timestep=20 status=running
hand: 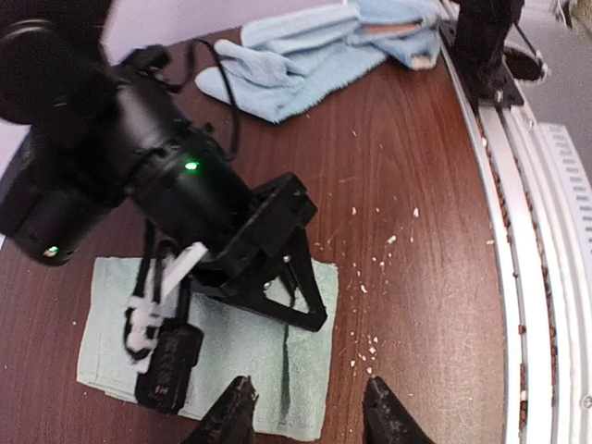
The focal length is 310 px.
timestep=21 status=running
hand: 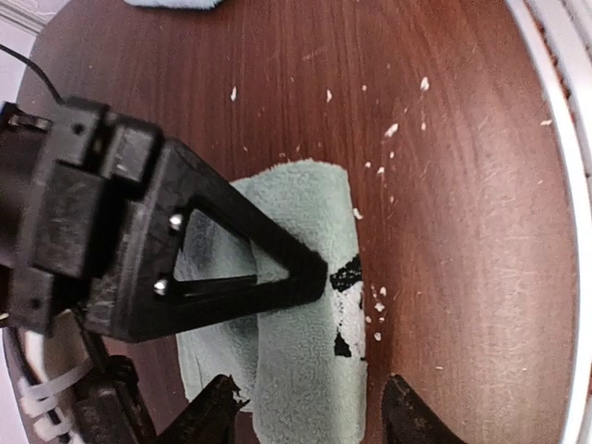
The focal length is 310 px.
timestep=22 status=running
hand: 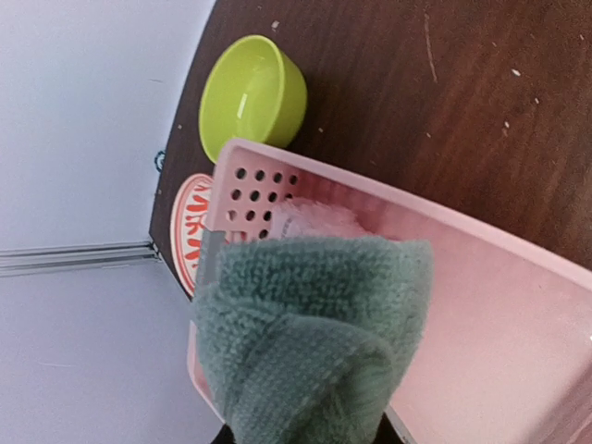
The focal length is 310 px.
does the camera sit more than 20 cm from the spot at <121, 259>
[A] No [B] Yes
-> [B] Yes
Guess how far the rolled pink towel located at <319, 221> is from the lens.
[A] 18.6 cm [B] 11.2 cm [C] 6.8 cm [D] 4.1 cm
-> [A] 18.6 cm
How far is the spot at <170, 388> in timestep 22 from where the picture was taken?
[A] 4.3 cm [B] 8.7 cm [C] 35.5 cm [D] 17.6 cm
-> [C] 35.5 cm
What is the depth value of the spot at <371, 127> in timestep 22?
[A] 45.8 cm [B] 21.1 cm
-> [B] 21.1 cm
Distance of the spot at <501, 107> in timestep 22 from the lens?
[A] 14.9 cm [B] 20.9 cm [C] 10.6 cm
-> [A] 14.9 cm
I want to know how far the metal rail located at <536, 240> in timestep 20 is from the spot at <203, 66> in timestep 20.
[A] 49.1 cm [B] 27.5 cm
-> [A] 49.1 cm
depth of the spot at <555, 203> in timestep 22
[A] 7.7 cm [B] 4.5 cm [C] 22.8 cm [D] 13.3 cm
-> [D] 13.3 cm
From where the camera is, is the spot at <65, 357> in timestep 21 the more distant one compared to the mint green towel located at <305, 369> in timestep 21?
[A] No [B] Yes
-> [A] No
